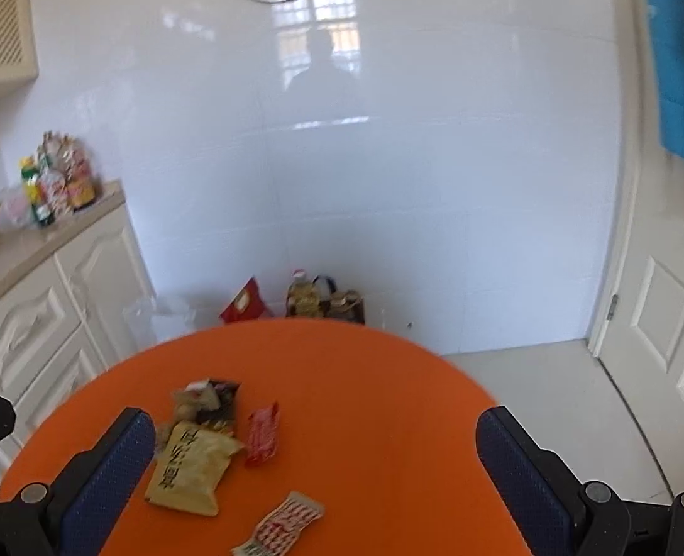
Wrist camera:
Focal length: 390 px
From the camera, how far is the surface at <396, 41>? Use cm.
95.4 centimeters
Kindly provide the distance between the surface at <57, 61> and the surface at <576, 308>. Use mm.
2139 millimeters
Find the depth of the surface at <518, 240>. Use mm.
1233 millimeters
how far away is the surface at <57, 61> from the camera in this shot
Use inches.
35.8 inches
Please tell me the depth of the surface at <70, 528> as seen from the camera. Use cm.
5.3 centimeters
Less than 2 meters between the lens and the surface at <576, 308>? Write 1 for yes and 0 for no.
1
